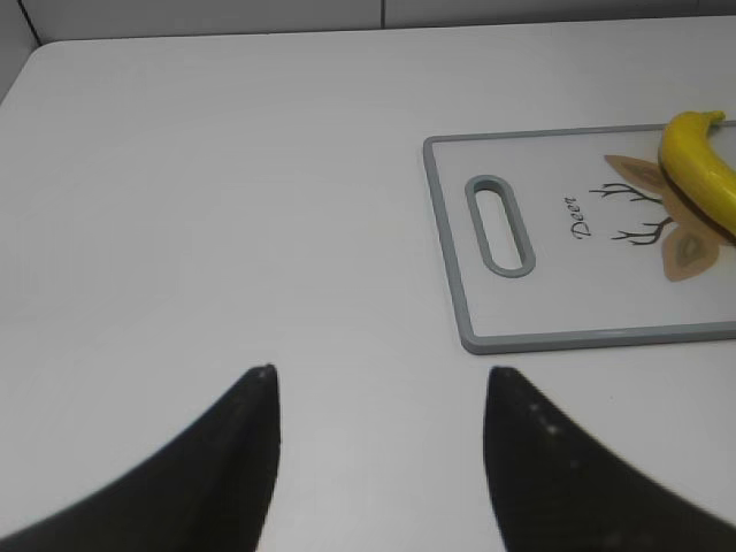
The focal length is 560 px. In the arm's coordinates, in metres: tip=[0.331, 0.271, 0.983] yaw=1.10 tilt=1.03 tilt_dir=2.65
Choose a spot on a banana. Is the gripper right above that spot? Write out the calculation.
Banana: pixel (696, 169)
Spot straight below the gripper: below the picture
Gap right in the picture ~ 0.260 m
Gap up in the picture ~ 0.290 m
Picture right, in the arm's axes = (cos(yaw), sin(yaw)) = (cos(1.10), sin(1.10)) = (0.454, 0.891)
Picture up, in the arm's axes = (-sin(yaw), cos(yaw)) = (-0.891, 0.454)
Move = gap right * picture right + gap up * picture up = 0.260 * (0.454, 0.891) + 0.290 * (-0.891, 0.454) = (-0.140, 0.363) m
New position = tip + move = (0.331, 0.271) + (-0.140, 0.363) = (0.191, 0.634) m
Length of the move = sqrt((-0.140)**2 + 0.363**2) = 0.389 m
Lined up (within 0.02 m)? 0.389 >= 0.02, so no
